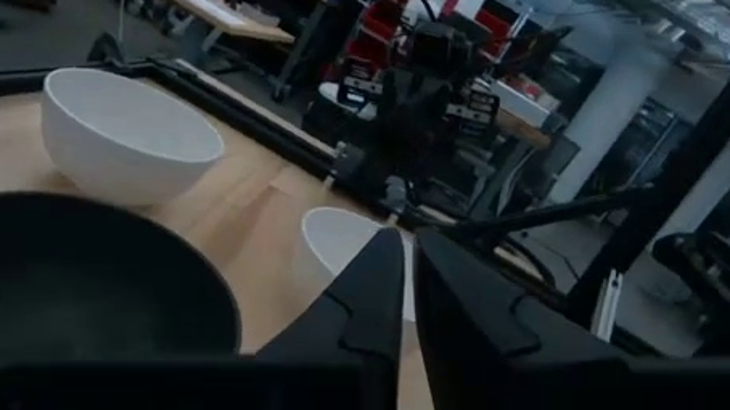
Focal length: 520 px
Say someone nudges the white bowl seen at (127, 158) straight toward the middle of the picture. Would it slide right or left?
Right.

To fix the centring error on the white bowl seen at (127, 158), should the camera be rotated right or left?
Left.

